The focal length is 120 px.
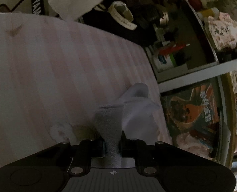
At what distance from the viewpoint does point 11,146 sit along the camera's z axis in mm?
72

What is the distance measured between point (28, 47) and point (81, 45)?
0.301 feet

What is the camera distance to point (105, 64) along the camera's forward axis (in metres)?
0.227

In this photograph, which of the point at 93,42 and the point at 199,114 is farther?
the point at 199,114

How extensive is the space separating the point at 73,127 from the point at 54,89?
1.96 inches

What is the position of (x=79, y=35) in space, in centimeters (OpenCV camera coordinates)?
(-6.4, -10.3, 18.8)

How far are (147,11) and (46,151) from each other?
1.371 ft

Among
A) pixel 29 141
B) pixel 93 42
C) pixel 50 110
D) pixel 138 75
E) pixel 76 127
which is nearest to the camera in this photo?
pixel 29 141

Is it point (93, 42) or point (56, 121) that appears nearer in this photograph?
point (56, 121)

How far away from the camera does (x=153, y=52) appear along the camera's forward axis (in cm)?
55.2

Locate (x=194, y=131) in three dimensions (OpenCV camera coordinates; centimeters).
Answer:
(39.0, 17.5, 53.5)

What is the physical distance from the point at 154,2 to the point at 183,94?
351 millimetres

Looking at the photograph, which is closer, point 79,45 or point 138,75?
point 79,45

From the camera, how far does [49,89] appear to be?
0.406 ft

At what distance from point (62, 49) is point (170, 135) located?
1.556 feet

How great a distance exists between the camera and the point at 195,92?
1.401ft

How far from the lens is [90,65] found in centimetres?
19.1

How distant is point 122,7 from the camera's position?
0.944ft

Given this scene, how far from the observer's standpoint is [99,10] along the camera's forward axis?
0.250 metres

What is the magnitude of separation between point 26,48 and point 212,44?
0.594 meters

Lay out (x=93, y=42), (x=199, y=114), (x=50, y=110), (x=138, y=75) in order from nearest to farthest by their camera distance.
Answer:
1. (x=50, y=110)
2. (x=93, y=42)
3. (x=138, y=75)
4. (x=199, y=114)

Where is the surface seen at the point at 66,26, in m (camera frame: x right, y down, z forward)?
(-0.081, -0.115, 0.168)

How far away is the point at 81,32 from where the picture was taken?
7.63 inches
